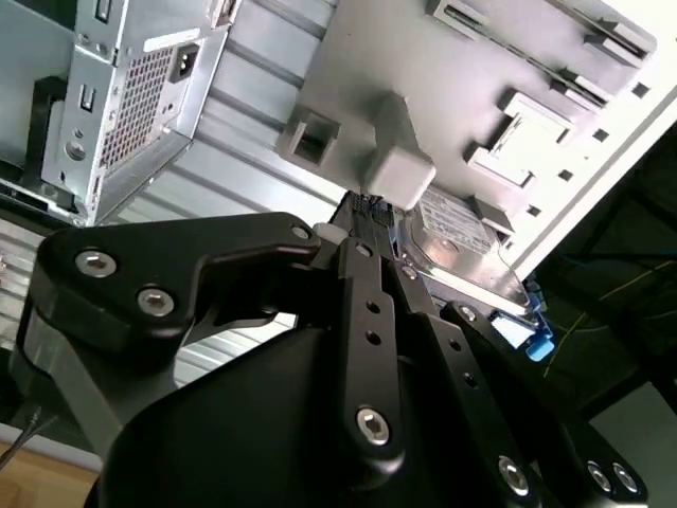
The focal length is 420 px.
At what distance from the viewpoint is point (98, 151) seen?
187 mm

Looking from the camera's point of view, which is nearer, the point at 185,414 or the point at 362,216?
the point at 185,414

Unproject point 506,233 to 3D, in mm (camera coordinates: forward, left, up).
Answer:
(340, -137, 17)

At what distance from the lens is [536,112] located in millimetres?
316

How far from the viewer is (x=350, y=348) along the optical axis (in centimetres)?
7.8

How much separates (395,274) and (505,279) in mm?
172

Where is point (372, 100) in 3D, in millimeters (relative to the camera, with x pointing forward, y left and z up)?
(328, -27, 121)

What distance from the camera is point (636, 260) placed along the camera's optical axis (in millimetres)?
1051

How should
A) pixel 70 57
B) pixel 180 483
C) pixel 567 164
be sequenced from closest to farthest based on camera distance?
pixel 180 483
pixel 70 57
pixel 567 164

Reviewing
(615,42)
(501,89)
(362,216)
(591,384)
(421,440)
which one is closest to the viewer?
(421,440)

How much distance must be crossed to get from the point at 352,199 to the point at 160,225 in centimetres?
8.7

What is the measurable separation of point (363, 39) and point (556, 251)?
3.954ft

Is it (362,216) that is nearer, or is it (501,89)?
(362,216)

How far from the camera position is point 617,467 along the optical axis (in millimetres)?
84

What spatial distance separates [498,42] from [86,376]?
31.6cm

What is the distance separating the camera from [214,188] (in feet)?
1.254

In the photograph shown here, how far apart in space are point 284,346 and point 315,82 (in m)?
0.285

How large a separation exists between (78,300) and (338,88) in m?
0.296

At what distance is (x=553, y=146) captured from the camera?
13.13 inches

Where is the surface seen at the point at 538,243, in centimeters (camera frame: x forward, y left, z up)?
(39.7, -19.0, 1.0)

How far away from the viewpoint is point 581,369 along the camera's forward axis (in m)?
1.594

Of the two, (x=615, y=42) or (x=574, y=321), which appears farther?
(x=574, y=321)

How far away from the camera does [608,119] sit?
331 millimetres
